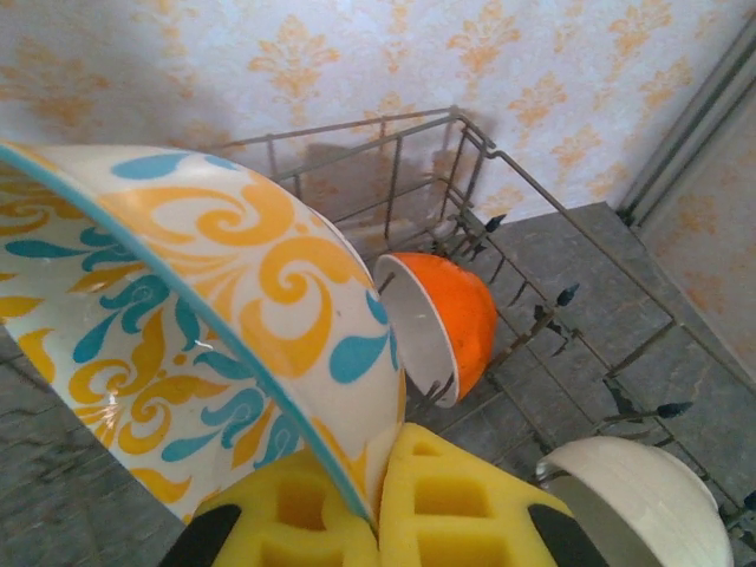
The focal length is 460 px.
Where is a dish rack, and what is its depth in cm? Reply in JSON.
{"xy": [421, 212], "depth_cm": 47.2}
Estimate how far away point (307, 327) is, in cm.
6.6
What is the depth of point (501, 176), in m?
0.474
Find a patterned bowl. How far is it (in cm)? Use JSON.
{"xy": [135, 245], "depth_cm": 5.3}
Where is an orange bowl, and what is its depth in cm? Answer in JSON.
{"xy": [440, 306], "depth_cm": 28.6}
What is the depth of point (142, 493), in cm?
34.7
